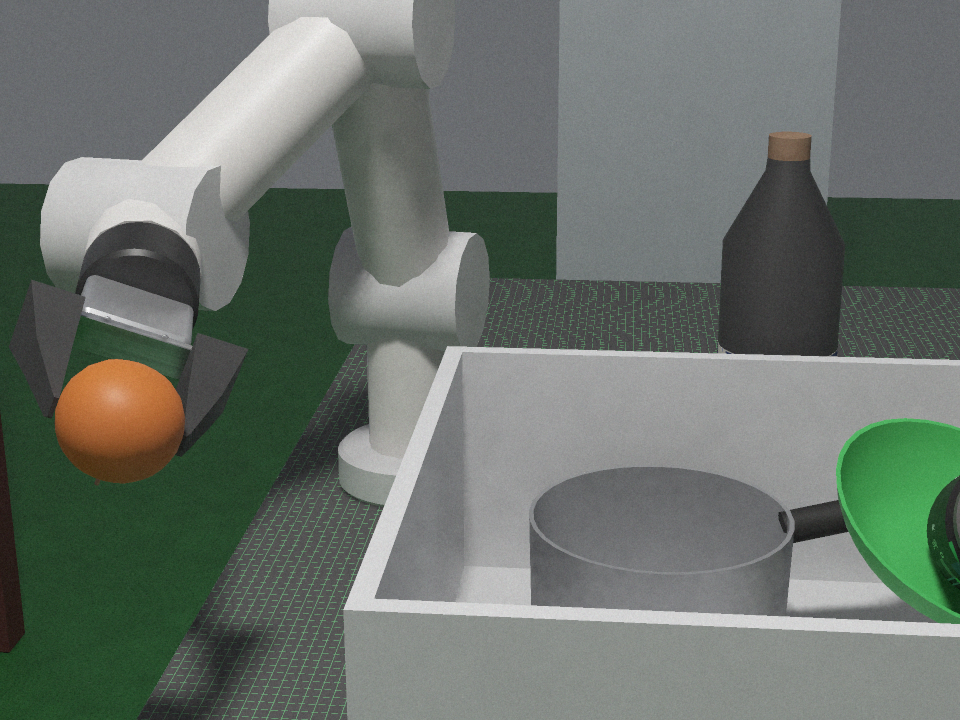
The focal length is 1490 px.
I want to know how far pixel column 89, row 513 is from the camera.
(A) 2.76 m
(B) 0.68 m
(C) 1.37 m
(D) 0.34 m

A

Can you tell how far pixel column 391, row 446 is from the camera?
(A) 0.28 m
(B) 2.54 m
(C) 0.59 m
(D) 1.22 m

D

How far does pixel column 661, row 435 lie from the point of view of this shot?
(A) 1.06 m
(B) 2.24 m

A

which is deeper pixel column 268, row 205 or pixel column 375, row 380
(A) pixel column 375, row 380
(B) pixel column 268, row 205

B

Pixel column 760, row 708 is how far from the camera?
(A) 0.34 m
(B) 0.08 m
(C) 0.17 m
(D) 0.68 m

D

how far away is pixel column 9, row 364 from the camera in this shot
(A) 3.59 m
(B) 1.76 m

A

